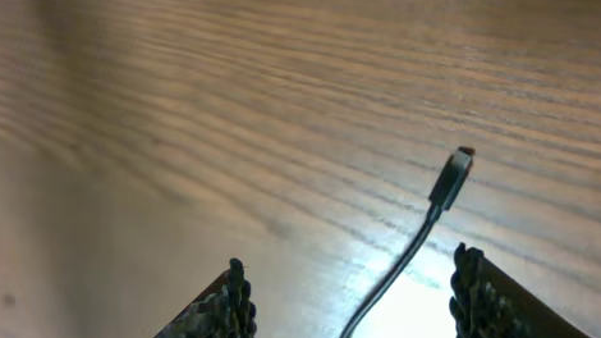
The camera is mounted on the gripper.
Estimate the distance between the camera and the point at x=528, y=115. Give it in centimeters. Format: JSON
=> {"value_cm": 18.1}
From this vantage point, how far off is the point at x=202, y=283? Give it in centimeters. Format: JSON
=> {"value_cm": 29.6}
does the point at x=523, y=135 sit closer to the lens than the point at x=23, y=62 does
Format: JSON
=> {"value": true}
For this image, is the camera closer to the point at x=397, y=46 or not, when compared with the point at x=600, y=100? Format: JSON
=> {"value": false}
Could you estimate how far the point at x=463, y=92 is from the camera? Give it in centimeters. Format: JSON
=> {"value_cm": 19.3}
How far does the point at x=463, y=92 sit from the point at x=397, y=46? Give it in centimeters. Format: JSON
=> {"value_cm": 4.1}
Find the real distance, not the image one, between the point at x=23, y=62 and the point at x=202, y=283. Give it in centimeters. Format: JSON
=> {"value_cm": 23.2}
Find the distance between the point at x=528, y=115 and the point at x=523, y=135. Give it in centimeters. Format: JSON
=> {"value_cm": 0.9}
